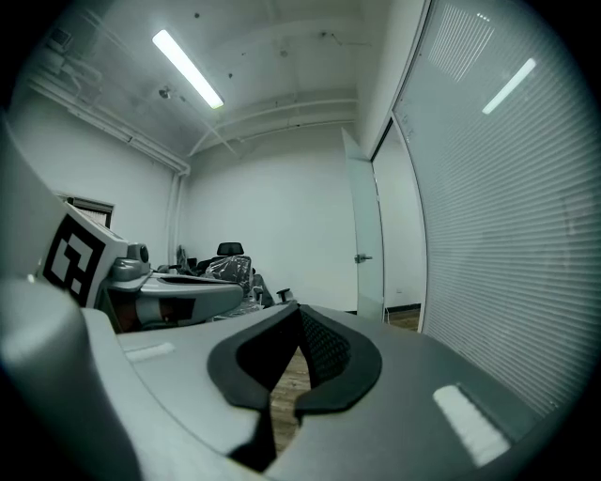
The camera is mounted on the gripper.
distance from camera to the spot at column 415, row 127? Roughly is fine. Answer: Around 27 inches.
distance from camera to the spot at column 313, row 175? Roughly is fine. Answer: Around 82 inches.
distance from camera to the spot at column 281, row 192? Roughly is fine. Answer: Around 84 inches.
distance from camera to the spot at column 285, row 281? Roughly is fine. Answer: Around 80 inches.
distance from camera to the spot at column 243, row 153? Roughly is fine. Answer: Around 90 inches.
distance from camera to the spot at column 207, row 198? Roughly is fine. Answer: Around 92 inches.
